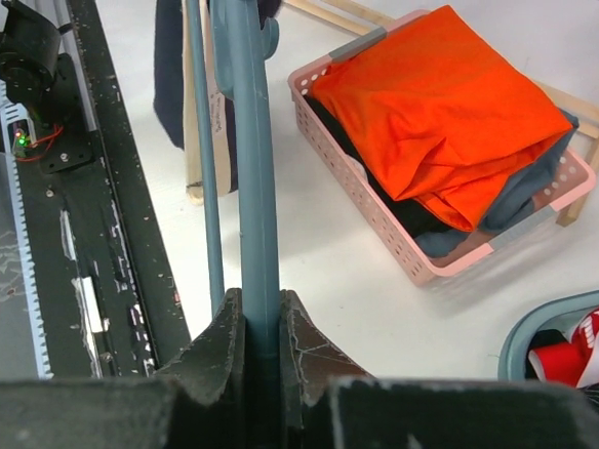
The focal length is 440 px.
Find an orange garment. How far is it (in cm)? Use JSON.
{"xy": [451, 122], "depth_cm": 46.4}
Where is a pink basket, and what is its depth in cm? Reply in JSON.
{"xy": [571, 185], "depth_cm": 47.1}
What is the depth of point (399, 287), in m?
0.508
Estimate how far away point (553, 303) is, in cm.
41.1
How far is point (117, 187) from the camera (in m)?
0.590
